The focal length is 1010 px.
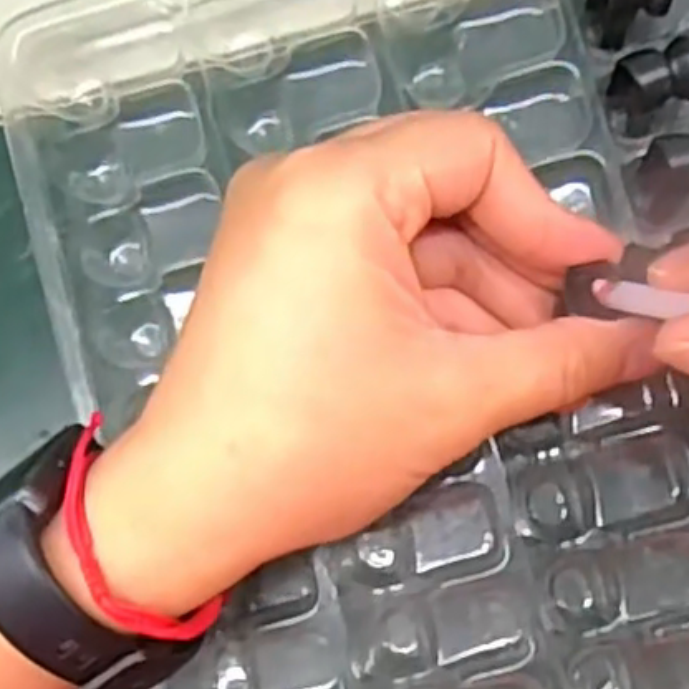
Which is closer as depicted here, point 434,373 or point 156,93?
point 434,373

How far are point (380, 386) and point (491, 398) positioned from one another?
2.5cm

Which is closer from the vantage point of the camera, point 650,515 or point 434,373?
point 434,373

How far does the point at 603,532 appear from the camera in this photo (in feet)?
0.85

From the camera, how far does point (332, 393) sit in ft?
0.65

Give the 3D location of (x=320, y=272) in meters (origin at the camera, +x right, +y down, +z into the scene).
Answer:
(-0.005, -0.014, 0.198)

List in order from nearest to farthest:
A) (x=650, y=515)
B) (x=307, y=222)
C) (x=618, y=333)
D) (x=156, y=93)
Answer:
(x=307, y=222) < (x=618, y=333) < (x=650, y=515) < (x=156, y=93)

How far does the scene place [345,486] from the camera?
0.662 ft

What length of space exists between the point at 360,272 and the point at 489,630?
112 millimetres

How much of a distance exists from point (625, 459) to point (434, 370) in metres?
0.08

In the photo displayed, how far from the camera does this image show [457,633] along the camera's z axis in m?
0.26

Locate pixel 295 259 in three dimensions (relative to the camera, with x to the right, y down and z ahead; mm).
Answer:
(-9, -16, 198)

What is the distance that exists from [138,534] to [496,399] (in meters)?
0.08

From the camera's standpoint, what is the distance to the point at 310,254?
19.8 centimetres

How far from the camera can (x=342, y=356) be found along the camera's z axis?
0.20 metres

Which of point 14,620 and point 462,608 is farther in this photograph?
point 462,608

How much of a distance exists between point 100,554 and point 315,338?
0.06 metres

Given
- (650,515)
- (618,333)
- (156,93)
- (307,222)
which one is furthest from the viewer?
(156,93)

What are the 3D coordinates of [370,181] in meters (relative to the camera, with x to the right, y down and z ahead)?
(0.005, -0.032, 0.200)

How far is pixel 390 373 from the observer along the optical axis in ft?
0.66

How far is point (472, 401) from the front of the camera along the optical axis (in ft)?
0.67

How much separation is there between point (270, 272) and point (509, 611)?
0.387 feet

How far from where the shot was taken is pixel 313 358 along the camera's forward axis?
0.648 feet
